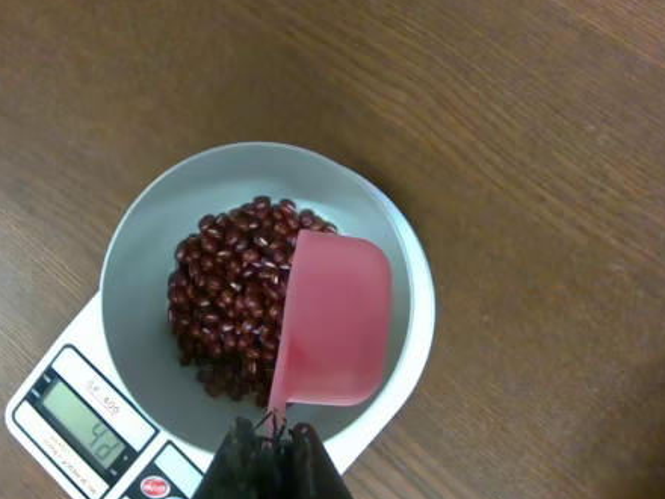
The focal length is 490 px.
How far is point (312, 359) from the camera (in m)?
0.11
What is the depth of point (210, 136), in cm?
28.6
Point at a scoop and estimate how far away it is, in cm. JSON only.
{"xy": [331, 357], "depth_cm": 11.1}
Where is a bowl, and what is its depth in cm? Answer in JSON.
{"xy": [236, 171], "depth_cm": 20.5}
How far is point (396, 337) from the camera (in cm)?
18.2
